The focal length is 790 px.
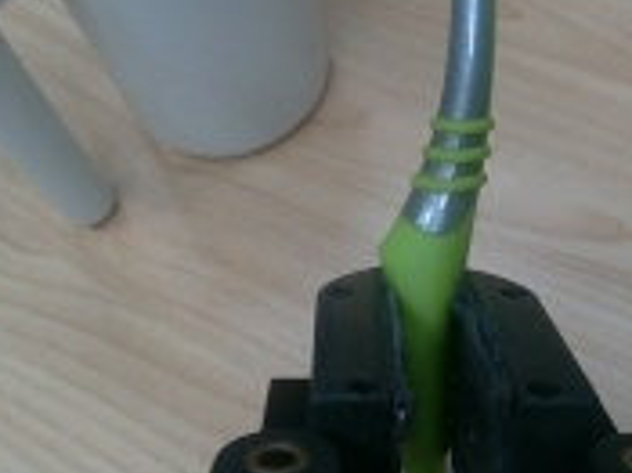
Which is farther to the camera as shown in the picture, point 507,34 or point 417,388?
point 507,34

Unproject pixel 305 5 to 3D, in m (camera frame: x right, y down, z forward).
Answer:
(-0.003, -0.066, 0.231)

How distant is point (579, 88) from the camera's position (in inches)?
10.18

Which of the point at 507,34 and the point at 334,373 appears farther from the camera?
the point at 507,34

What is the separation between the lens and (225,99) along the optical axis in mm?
237

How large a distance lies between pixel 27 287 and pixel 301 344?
9.4 cm

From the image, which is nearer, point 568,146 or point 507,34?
point 568,146

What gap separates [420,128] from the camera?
261 millimetres

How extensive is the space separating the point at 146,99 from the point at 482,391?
18.2 centimetres

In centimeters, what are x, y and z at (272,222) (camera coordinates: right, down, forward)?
(-1.4, -0.4, 25.3)

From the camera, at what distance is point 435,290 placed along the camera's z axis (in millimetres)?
97

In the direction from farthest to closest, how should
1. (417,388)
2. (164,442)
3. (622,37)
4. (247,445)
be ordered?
1. (622,37)
2. (164,442)
3. (417,388)
4. (247,445)

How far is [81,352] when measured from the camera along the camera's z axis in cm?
24.1

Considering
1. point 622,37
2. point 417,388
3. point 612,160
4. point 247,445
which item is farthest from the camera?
point 622,37

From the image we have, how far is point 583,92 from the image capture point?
25.8 cm

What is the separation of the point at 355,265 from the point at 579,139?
0.082m

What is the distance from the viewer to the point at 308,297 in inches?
9.37

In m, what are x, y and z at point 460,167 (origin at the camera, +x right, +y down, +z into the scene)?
(0.017, -0.008, 0.094)

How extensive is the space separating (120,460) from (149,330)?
0.132ft

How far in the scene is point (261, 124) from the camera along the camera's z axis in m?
0.251

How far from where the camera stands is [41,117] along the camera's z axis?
218mm

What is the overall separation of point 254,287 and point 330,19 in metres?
0.108
